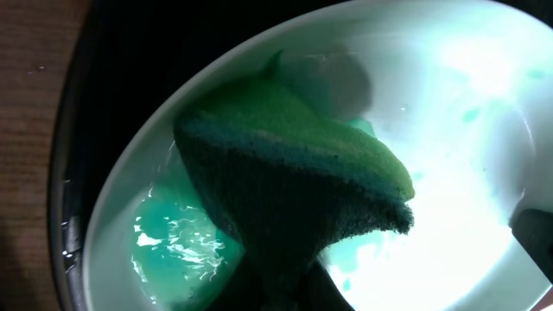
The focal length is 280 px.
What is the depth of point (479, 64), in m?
0.091
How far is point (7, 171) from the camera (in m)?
0.086
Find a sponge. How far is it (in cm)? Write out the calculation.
Location: (302, 184)
Edge pixels: (236, 80), (337, 240)
Span in the image = sqrt((337 - 236)**2 + (240 - 80)**2) = 189 px
Actual span ~ 5.4 cm
Distance = focal length * actual span / span in the image = 280 * 5.4 / 189 = 8.0 cm
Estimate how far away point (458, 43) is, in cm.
8.6
